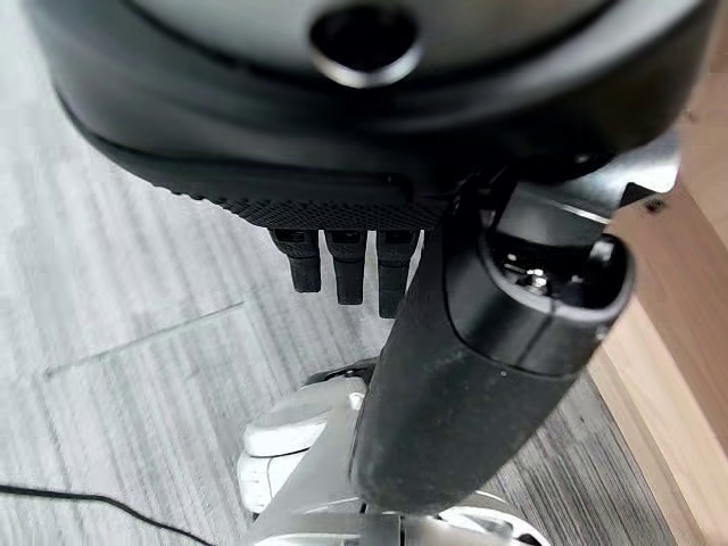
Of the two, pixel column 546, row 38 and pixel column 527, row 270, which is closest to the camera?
Pixel column 546, row 38
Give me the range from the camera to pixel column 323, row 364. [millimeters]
473 mm
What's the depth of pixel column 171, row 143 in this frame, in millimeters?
54 mm
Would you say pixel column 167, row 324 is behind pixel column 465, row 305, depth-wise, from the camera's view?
Yep
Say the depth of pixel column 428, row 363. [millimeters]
74 mm
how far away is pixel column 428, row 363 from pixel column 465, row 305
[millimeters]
17 mm
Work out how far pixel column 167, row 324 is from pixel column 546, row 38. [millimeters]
526 mm
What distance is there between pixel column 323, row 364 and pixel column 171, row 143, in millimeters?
441 mm
